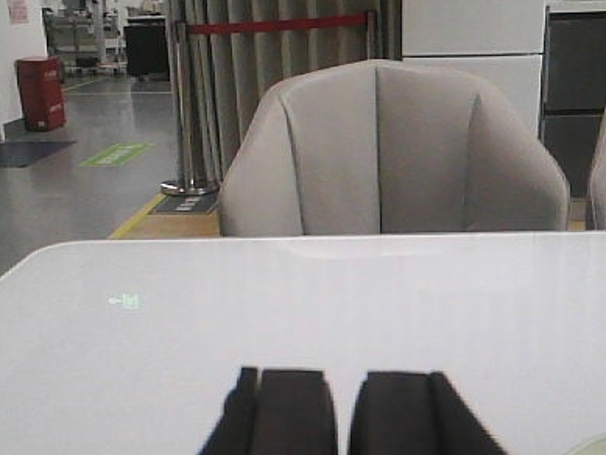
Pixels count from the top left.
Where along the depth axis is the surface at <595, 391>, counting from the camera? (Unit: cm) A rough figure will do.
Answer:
52
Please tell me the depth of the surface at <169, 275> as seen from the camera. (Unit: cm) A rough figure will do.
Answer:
78
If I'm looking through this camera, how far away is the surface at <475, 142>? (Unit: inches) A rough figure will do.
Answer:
43
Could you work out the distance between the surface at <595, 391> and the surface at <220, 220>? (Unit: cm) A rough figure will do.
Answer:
61
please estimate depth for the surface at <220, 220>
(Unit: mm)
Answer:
1026
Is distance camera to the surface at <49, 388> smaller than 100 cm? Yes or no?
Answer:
yes
